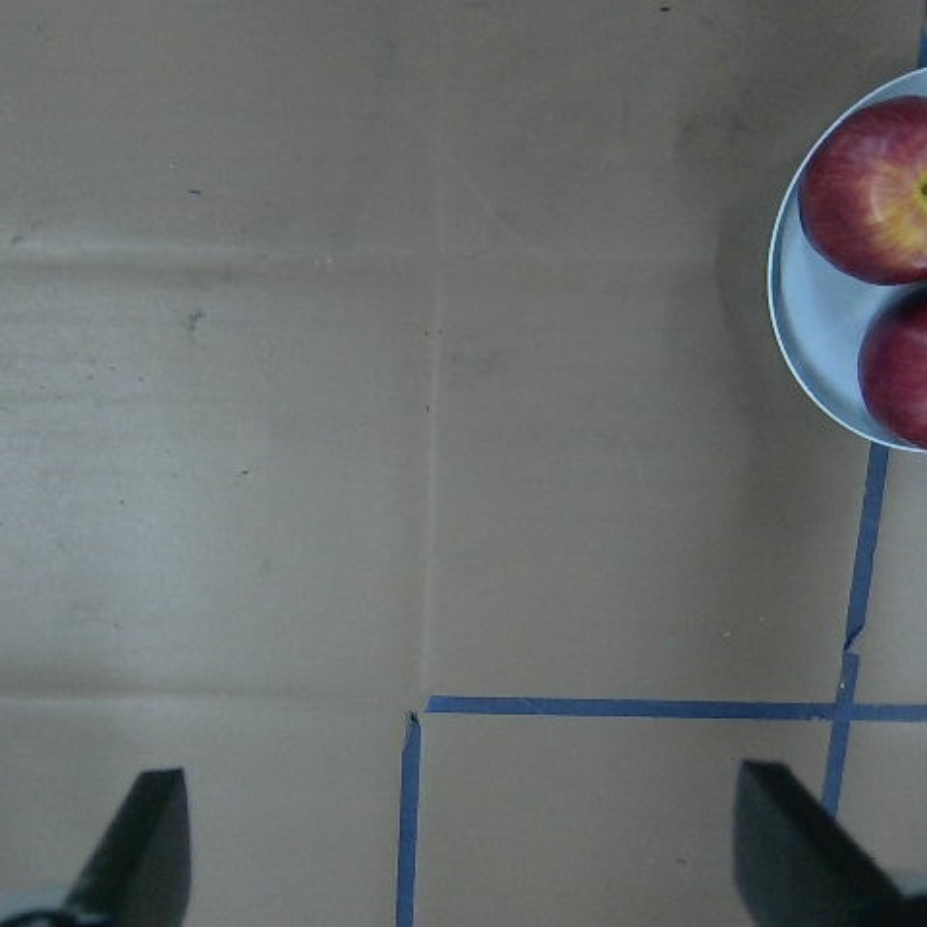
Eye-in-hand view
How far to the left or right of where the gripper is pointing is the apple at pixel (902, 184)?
Right by 0.199 m
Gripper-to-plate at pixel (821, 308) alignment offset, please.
Right by 0.199 m, up by 0.108 m
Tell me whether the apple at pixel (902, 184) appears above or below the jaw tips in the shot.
Above
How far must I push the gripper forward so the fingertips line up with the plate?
Approximately 0.289 m
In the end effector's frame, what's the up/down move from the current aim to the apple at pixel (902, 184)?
Up by 0.154 m
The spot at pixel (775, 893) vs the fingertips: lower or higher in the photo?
Lower
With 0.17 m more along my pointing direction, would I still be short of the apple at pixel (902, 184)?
Yes
